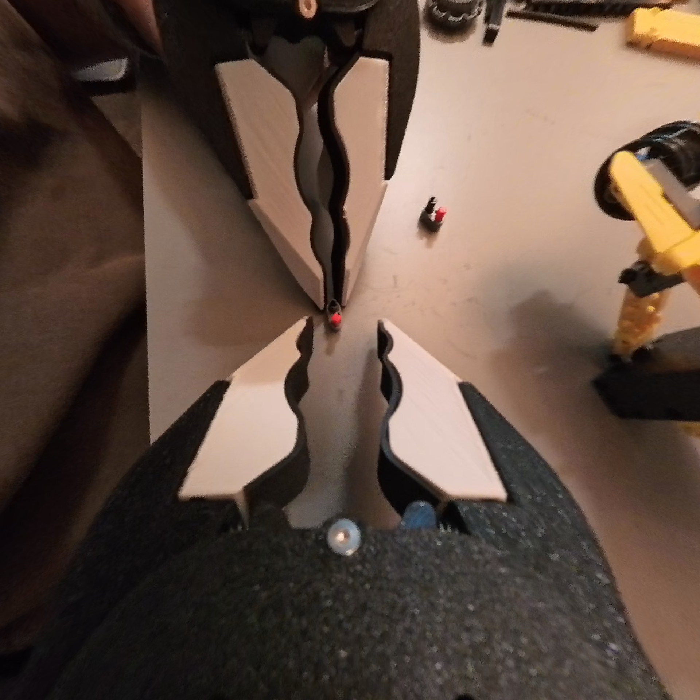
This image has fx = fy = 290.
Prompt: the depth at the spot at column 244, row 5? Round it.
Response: 9 cm

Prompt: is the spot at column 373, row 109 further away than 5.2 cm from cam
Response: Yes

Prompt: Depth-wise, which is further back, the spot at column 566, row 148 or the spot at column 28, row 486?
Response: The spot at column 566, row 148

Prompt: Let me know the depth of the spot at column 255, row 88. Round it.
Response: 10 cm

